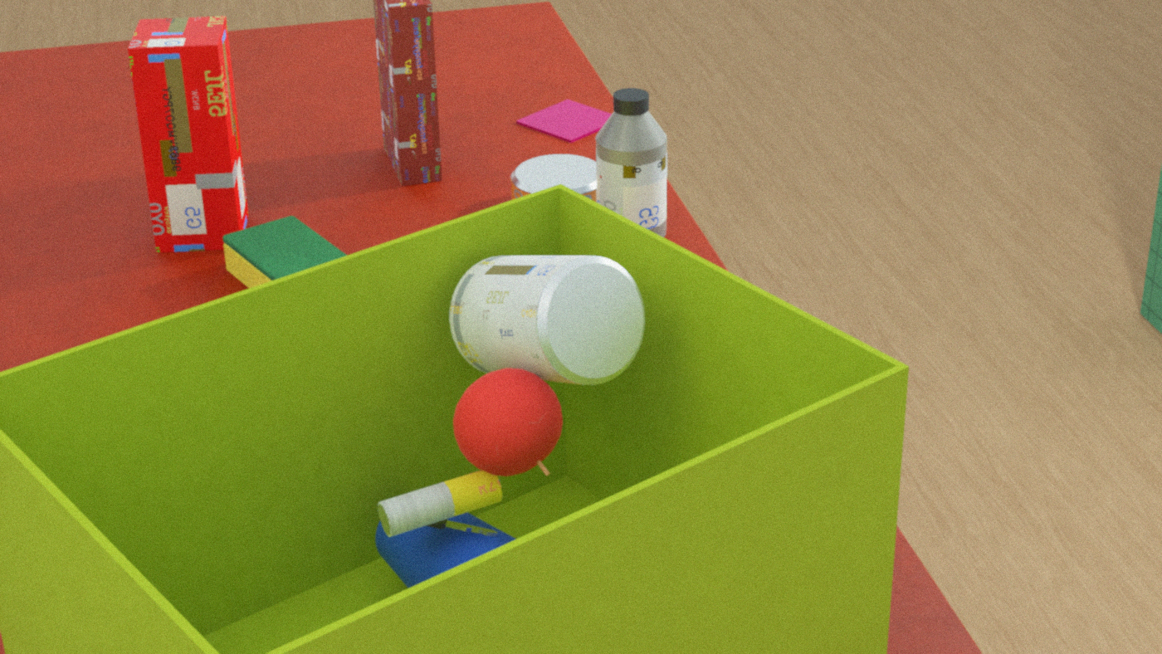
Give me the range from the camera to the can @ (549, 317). About 1.06 m.
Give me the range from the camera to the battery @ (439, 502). About 1.08 m.
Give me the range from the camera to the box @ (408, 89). About 1.68 m.
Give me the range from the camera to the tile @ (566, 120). About 1.84 m.
